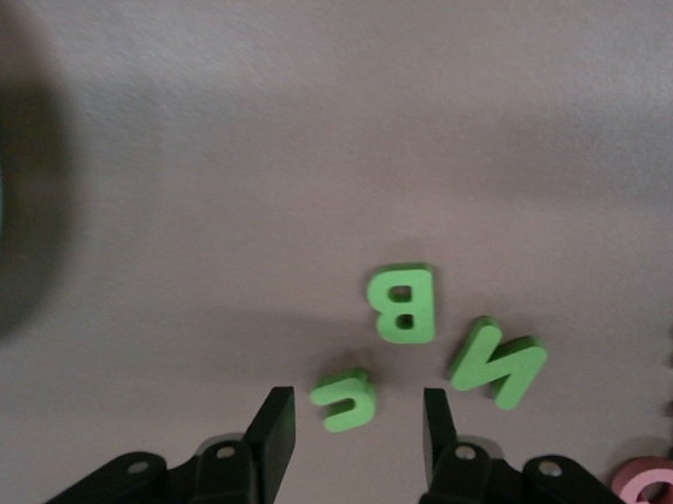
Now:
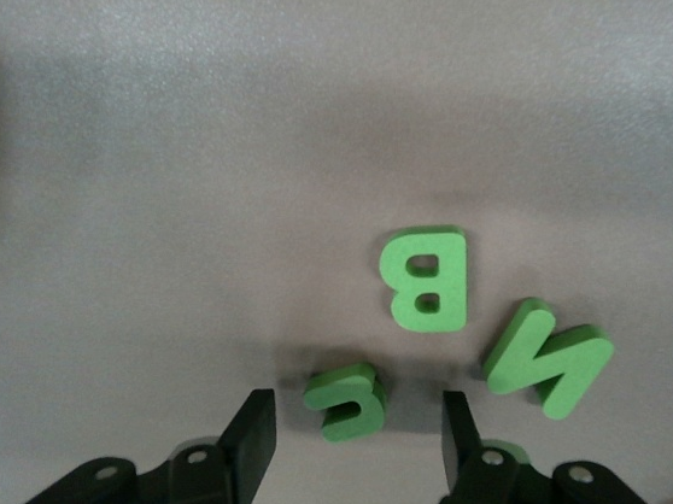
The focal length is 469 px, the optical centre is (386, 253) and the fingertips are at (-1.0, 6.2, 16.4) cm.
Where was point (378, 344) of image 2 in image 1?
[368, 352]
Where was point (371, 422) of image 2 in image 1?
[364, 414]
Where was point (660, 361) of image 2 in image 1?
[586, 363]
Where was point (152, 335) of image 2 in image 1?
[198, 328]
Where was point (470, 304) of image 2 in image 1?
[438, 321]
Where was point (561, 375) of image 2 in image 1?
[508, 375]
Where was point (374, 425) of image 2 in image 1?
[366, 417]
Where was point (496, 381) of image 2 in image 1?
[459, 381]
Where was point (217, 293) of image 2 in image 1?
[246, 307]
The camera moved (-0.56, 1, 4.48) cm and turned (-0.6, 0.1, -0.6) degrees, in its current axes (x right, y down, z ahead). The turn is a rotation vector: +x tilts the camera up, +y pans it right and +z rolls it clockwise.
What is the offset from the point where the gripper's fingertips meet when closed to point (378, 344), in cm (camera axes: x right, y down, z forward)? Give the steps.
Match in image 1: (368, 352)
Lens distortion: small
With the camera's turn undone = (368, 352) rotated by (0.6, -0.1, 0.6) degrees = (366, 347)
Shift in x = 366 - 378 = -12 px
Pixels from centre = 366 - 386 = -20 px
Depth = (focal length * move right - pixels from centre * move ahead) / shift = (469 * (-0.56) - (-20) * 4.48) / (-12) = (-262.64 - (-89.6)) / (-12) = -173.04 / (-12) = 14.4 cm
Right of the camera = (x - centre x) * depth / focal length = (378 - 386) * 14.4 / 469 = -0.2 cm
Down from the camera = (y - centre y) * depth / focal length = (344 - 253) * 14.4 / 469 = 2.8 cm
Offset = (right, down, depth) - fingertips = (-0.2, 2.8, 14.4) - (-1.0, 6.2, 16.4) = (0.8, -3.4, -2.0) cm
Would closing now pinch that exact spot? no
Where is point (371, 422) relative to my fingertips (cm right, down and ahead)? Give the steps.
Match in image 1: (364, 414)
Lens distortion: small
With the camera's turn undone = (364, 414) rotated by (0.6, -0.1, 0.6) degrees = (362, 408)
Shift in y = 408 - 422 = -14 px
Pixels from centre = 408 - 253 = 155 px
Depth = (focal length * move down - pixels from centre * move ahead) / shift = (469 * 1 - 155 * 4.48) / (-14) = (469 - 694.4) / (-14) = -225.4 / (-14) = 16.1 cm
Right of the camera = (x - centre x) * depth / focal length = (371 - 386) * 16.1 / 469 = -0.5 cm
Down from the camera = (y - centre y) * depth / focal length = (422 - 253) * 16.1 / 469 = 5.8 cm
Offset = (right, down, depth) - fingertips = (-0.5, 5.8, 16.1) - (-1.0, 6.2, 16.4) = (0.5, -0.4, -0.3) cm
Would closing now pinch that exact spot? yes
